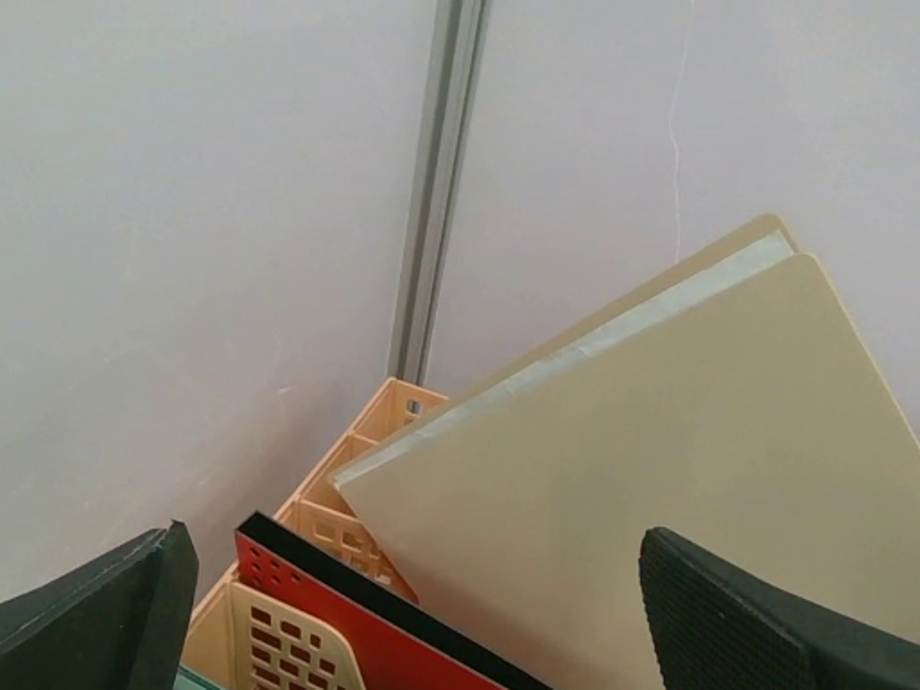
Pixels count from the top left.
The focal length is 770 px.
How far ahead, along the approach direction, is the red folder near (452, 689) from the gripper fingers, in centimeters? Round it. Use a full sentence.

Projected onto the approach axis, the distance from the fingertips to the red folder near (452, 689) comes to 8 cm.

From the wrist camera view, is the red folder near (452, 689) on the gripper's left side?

No

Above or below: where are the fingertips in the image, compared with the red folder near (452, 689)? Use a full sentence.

In the image, the fingertips are above the red folder near (452, 689).

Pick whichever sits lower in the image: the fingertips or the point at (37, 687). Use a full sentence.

The point at (37, 687) is lower in the image.

